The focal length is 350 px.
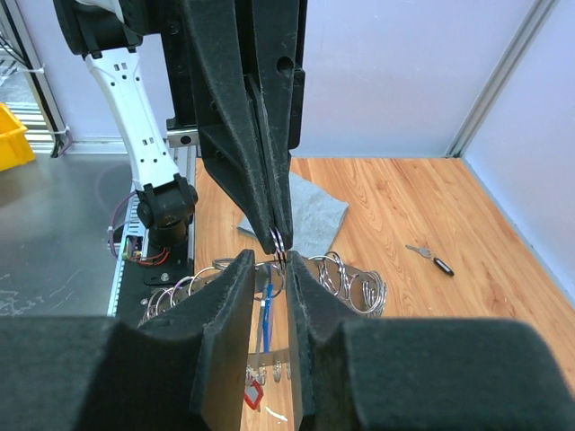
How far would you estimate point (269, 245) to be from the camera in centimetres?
15.4

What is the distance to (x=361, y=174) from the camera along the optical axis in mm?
857

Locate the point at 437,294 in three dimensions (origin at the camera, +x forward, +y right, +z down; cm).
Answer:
(64.7, 28.5, 15.1)

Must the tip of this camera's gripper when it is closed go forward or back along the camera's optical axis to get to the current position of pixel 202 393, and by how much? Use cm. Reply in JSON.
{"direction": "back", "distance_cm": 8.9}

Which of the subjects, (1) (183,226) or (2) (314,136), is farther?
(2) (314,136)

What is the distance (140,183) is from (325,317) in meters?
0.490

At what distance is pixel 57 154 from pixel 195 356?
86.6 centimetres

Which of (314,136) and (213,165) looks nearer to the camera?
(213,165)

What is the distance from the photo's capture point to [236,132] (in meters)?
0.149

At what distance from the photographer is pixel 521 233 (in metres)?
0.791

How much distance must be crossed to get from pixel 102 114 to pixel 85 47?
0.356 meters

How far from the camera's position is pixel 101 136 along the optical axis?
2.643 ft

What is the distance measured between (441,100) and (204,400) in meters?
0.973

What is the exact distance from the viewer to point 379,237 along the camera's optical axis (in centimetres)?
72.4

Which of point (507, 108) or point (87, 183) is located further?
point (507, 108)

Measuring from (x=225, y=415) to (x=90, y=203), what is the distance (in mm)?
708

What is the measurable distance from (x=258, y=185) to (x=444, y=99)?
0.884 m

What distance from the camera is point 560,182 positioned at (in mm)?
714

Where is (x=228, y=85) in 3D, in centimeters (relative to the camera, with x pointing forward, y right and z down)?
(14.6, -2.4, -5.3)

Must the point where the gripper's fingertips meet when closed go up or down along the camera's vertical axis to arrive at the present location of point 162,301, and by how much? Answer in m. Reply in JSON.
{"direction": "down", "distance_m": 0.123}

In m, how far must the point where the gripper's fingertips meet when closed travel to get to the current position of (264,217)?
0.018

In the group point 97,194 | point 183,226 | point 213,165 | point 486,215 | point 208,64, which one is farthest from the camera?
point 486,215

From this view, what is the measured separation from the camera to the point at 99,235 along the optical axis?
2.085 ft

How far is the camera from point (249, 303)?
0.436 ft

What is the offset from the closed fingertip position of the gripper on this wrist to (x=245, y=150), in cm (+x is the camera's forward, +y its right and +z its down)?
(0.2, -1.0, -4.7)

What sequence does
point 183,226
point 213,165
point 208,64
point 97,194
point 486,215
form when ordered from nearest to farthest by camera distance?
point 208,64 < point 213,165 < point 183,226 < point 97,194 < point 486,215

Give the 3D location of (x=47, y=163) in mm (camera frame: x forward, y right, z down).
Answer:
(740, -508, -106)
